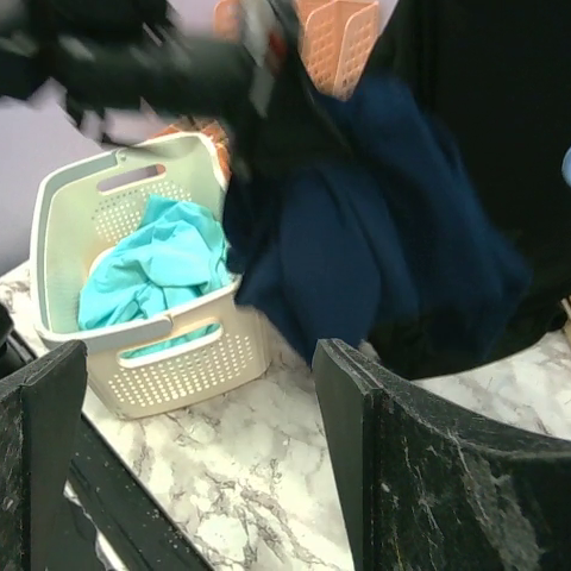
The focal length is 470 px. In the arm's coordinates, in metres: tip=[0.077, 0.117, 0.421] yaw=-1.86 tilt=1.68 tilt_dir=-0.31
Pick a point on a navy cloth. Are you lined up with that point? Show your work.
Navy cloth: at (369, 240)
Where the gripper would land if lowered straight down: below the picture
Offset right in the picture: about 0.099 m
Offset up in the picture: about 0.173 m
Picture right, in the arm's axes = (cos(yaw), sin(yaw)) = (cos(-1.86), sin(-1.86)) = (-0.285, -0.958)
Picture up, in the arm's axes = (-sin(yaw), cos(yaw)) = (0.958, -0.285)
Move = offset right * picture right + offset up * picture up = 0.099 * (-0.285, -0.958) + 0.173 * (0.958, -0.285) = (0.138, -0.144) m
Target = tip + move = (0.077, 0.117) + (0.138, -0.144) = (0.215, -0.027) m
Distance to move = sqrt(0.138^2 + (-0.144)^2) = 0.199 m
Lined up (within 0.02 m)? 0.199 >= 0.02, so no
